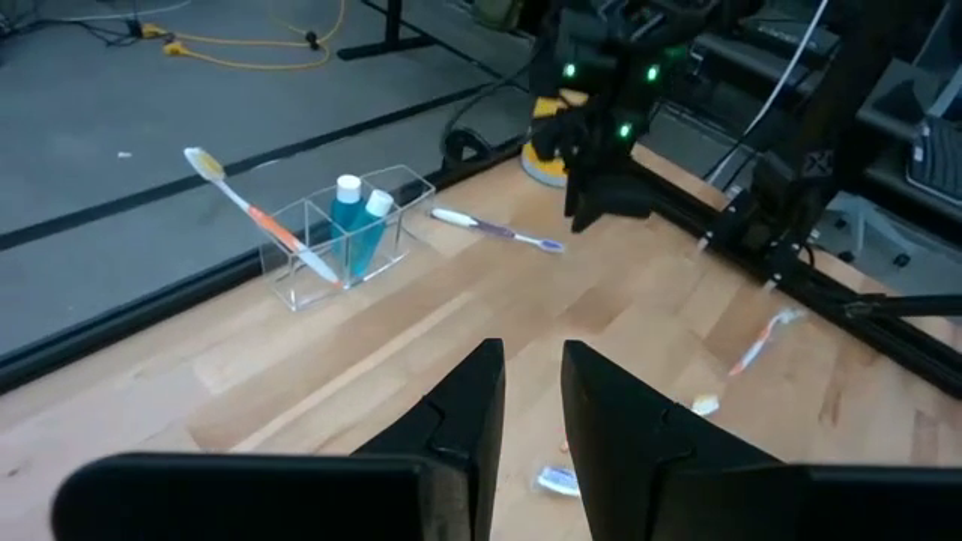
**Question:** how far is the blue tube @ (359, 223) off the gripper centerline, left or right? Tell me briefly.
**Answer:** About 0.140 meters to the left, I think.

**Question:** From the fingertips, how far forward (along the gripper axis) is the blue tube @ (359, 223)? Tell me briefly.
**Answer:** 0.388 meters ahead.

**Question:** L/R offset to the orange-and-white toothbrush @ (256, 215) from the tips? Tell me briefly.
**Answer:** For the orange-and-white toothbrush @ (256, 215): 0.215 meters to the left.

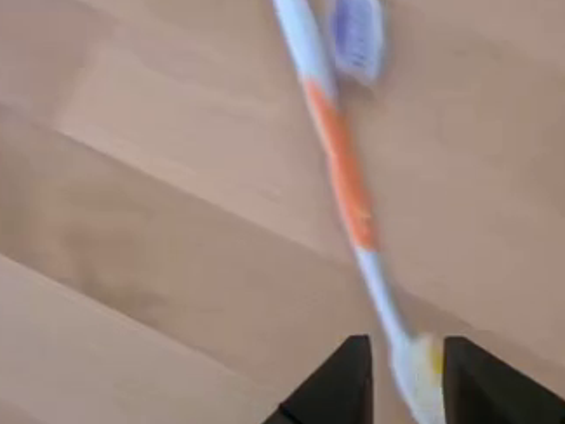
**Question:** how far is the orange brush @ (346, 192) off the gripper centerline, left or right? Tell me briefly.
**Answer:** About 0.016 meters to the left, I think.

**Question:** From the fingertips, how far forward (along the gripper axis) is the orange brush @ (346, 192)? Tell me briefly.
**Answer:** 0.095 meters ahead.

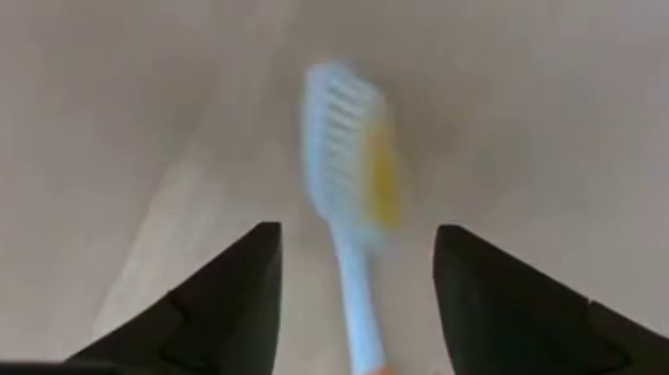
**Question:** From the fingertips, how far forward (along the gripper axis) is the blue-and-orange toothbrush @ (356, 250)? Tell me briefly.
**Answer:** 0.010 meters ahead.

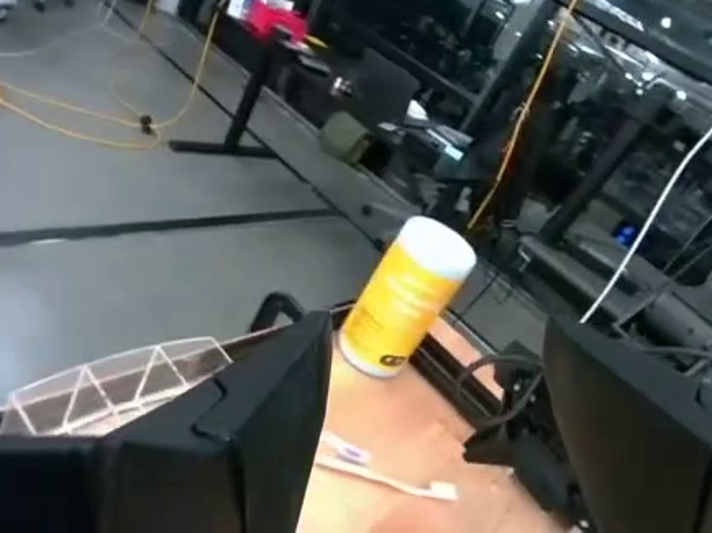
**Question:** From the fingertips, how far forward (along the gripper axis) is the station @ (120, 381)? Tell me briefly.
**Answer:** 0.301 meters ahead.

